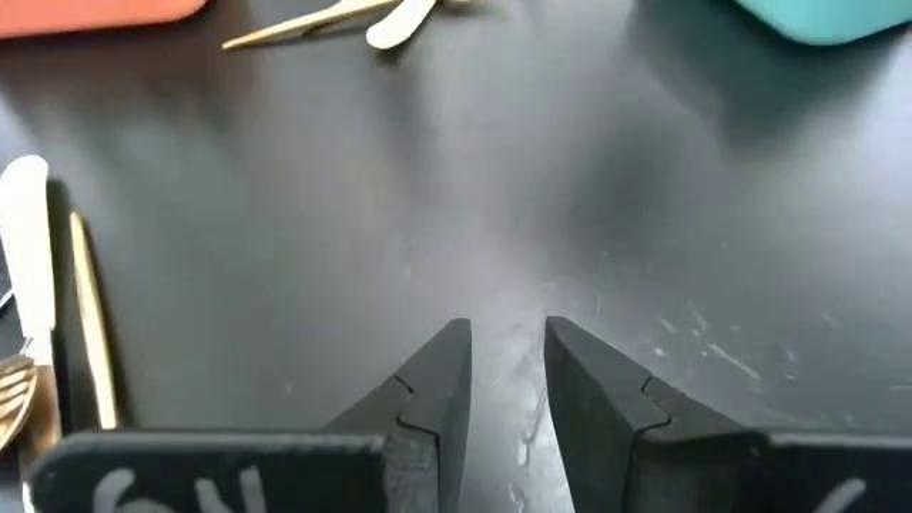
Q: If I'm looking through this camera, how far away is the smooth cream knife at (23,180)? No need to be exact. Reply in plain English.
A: I'd say 10 in.
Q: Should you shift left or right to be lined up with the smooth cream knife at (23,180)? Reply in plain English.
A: Left, no doubt.
